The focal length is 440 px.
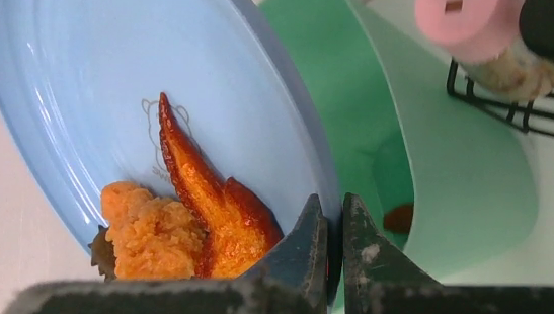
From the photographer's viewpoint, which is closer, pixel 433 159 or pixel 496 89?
pixel 433 159

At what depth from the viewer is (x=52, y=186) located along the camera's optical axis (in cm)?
24.2

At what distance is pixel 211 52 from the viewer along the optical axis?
0.150 metres

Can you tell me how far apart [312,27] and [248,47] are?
225 millimetres

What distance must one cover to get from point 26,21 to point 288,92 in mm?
150

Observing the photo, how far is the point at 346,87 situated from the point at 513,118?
0.561 ft

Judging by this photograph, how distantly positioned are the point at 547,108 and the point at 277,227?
13.54 inches

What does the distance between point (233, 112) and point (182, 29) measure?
33mm

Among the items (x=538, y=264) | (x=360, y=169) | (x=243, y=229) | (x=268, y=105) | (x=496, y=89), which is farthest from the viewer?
(x=360, y=169)

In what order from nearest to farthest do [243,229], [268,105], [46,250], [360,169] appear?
[268,105] < [243,229] < [360,169] < [46,250]

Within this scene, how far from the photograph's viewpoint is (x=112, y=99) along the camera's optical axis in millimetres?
208

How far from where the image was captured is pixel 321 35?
332 mm

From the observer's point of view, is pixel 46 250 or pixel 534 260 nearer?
pixel 534 260

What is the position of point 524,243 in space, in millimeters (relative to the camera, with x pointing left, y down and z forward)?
(-236, 83, 387)

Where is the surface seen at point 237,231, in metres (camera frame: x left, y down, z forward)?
(0.014, 0.028, 0.169)

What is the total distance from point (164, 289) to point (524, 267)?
436 millimetres

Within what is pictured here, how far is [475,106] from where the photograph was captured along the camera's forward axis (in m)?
0.319

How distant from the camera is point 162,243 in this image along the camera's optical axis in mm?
202

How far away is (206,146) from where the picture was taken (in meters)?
0.180

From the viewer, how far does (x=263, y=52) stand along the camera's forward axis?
0.355 ft

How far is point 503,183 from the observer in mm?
312

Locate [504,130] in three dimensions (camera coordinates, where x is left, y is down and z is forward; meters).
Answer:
(-0.205, -0.024, 0.368)

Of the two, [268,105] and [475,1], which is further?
[475,1]
